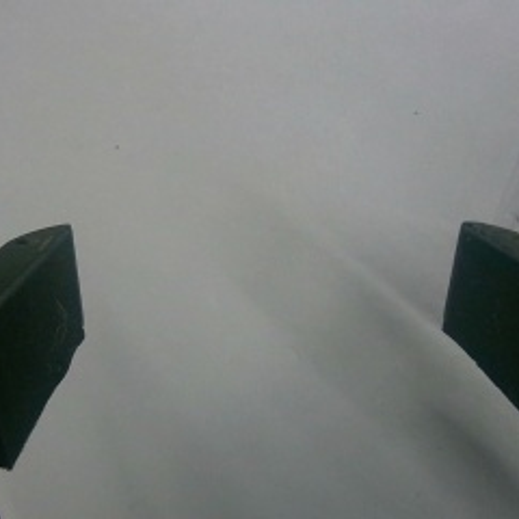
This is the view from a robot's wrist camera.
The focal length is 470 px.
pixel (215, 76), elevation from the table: 0 mm
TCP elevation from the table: 33 mm
